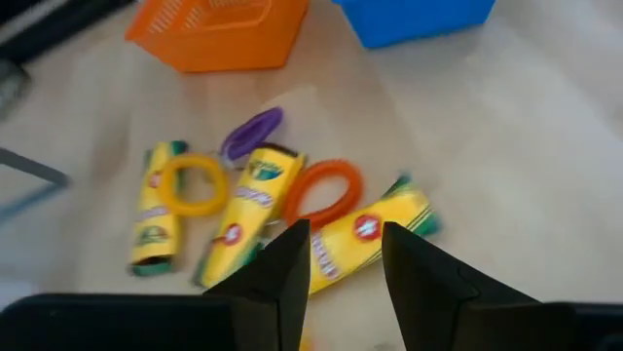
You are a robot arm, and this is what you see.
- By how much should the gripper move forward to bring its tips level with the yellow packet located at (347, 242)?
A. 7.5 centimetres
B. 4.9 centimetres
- B
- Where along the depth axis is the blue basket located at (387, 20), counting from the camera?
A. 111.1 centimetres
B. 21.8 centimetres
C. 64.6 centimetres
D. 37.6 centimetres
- B
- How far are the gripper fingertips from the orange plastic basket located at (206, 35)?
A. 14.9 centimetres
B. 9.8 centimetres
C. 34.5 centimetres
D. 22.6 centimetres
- D
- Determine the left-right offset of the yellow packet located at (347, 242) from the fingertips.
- 0.7 centimetres to the right
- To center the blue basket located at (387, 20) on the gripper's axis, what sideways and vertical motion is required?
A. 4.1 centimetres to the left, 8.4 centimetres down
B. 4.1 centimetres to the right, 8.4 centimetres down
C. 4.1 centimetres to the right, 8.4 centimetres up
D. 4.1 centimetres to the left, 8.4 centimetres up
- C
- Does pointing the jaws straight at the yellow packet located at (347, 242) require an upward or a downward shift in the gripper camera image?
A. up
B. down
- B
